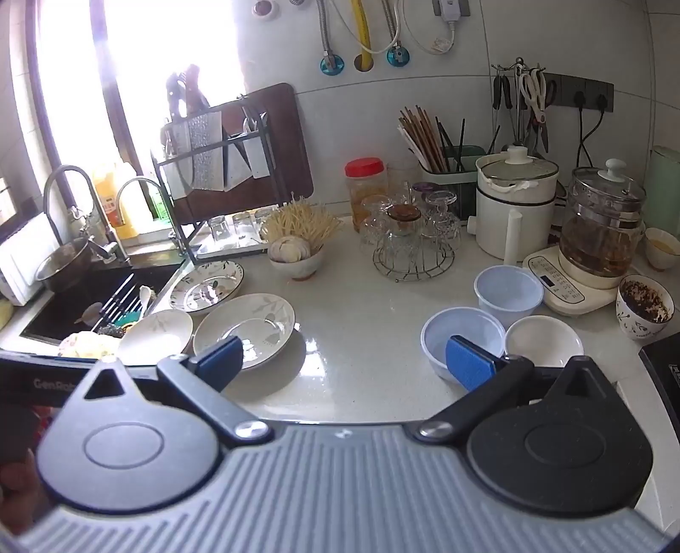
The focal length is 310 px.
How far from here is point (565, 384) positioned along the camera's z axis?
0.209 feet

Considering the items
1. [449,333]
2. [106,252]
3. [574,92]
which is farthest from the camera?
[106,252]

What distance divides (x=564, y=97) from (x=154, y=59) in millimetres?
1219

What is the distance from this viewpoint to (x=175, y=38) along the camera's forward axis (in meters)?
0.66

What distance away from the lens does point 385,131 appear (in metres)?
0.73

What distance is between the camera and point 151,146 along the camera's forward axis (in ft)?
2.02

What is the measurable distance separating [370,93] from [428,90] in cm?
14.1

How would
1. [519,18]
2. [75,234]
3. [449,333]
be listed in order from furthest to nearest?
1. [75,234]
2. [519,18]
3. [449,333]

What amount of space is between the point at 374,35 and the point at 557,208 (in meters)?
0.62

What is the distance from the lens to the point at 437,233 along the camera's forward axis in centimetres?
56.8

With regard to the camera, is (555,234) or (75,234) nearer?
(555,234)

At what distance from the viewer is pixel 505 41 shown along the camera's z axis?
22.09 inches

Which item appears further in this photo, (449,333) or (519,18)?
(519,18)

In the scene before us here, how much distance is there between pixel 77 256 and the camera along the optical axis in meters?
0.83

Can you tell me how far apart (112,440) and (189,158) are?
726 mm

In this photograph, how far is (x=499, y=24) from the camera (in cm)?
53.7

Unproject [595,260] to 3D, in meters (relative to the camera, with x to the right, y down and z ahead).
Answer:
(0.418, -0.001, 0.403)

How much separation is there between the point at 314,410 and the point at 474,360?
34.4cm

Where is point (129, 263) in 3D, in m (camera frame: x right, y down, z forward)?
(-0.734, 0.011, 0.890)

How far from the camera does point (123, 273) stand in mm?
890

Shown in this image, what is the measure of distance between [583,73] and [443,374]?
0.86m

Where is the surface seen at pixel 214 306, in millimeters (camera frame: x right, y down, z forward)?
(-255, 90, 573)

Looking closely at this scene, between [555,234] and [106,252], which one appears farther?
[106,252]
